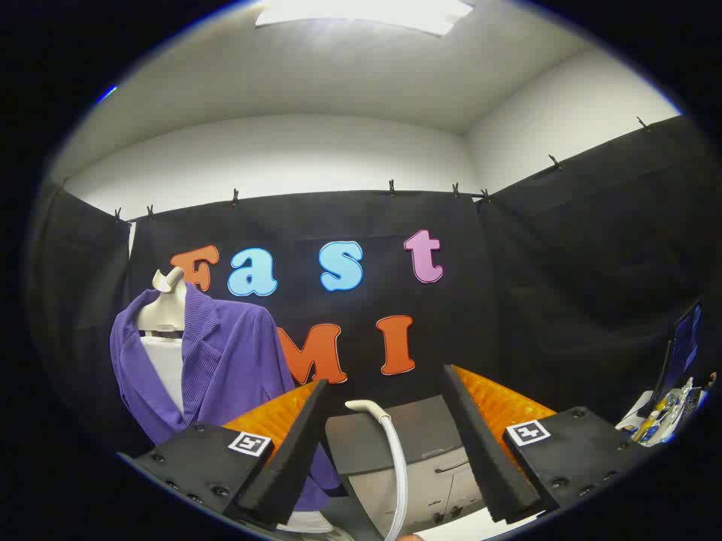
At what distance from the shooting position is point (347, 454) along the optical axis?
411 millimetres

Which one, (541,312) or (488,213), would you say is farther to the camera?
(488,213)

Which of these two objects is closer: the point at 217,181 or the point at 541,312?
the point at 541,312

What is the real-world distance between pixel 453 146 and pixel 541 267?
196.6cm

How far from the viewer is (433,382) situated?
103.0 cm

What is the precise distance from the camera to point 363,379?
97.0cm

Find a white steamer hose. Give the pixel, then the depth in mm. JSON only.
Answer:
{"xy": [396, 457], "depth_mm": 372}

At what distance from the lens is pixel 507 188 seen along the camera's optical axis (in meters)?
1.18

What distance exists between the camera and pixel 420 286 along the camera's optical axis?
115.0 cm

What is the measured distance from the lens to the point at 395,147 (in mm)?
2014

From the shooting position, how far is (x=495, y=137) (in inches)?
72.12

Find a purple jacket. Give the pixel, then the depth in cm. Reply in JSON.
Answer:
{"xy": [229, 368], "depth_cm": 33.7}

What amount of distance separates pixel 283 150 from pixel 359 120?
0.89 m

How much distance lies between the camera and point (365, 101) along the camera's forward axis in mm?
1871

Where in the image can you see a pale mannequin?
[162, 308]

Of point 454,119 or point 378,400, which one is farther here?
point 454,119

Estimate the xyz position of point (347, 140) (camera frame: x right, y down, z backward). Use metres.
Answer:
(-0.147, -1.339, -1.921)

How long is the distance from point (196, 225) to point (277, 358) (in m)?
1.04

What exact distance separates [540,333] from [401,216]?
100.5 centimetres

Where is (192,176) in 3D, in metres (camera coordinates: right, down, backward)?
(-1.403, -0.891, -1.520)
